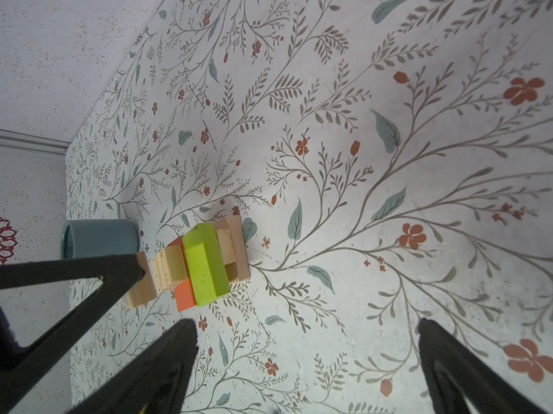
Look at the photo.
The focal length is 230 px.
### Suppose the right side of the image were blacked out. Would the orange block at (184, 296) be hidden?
No

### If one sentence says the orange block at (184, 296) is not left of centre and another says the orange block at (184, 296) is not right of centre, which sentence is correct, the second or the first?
The second

